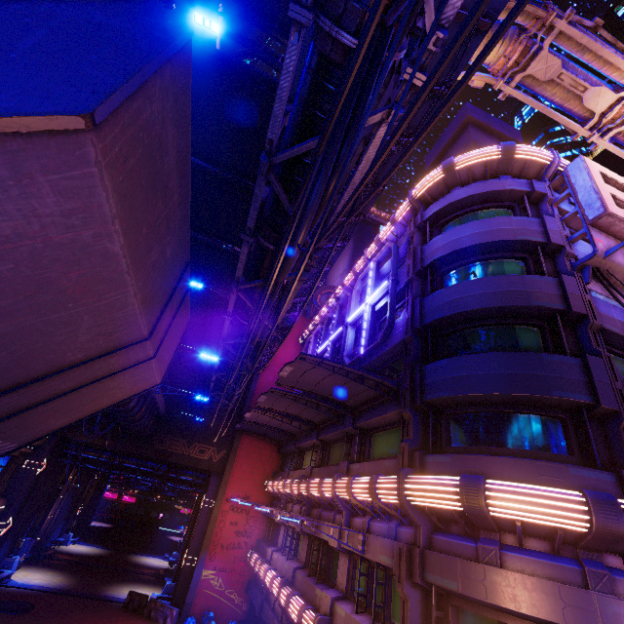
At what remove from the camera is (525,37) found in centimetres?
1177

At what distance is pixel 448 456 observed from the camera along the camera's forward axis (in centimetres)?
890

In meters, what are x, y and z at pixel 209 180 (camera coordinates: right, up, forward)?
(-4.36, 5.56, 13.23)

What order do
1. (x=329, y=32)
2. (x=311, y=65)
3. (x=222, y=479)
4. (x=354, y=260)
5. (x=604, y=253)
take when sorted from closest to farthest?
(x=329, y=32) < (x=311, y=65) < (x=604, y=253) < (x=222, y=479) < (x=354, y=260)

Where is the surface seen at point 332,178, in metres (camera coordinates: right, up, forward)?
(0.32, 2.05, 4.80)

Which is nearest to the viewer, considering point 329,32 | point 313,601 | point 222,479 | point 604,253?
point 329,32

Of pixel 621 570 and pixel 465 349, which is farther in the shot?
pixel 465 349

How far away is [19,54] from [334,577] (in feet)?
58.5

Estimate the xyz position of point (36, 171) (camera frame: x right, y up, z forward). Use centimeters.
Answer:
(-292, 149, 330)

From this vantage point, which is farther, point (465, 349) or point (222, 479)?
point (222, 479)

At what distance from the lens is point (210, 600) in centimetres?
2164

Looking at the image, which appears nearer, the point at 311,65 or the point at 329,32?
the point at 329,32

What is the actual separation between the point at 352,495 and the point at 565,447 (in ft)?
23.4

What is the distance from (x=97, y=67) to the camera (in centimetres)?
340

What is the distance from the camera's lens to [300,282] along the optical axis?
10016 millimetres

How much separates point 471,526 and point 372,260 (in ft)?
45.9

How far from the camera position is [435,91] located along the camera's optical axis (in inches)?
332

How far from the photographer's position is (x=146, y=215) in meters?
5.34

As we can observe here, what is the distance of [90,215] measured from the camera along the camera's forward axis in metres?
4.09

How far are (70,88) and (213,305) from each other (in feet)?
66.4

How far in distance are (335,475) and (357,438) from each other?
187cm

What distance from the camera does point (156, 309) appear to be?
25.6 feet

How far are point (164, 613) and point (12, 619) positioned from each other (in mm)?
8218
